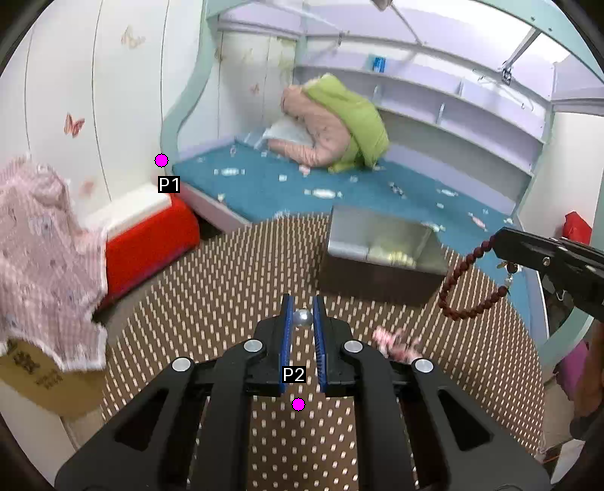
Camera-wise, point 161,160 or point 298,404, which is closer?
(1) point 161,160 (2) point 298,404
2
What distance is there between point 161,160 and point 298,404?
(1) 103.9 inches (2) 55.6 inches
2
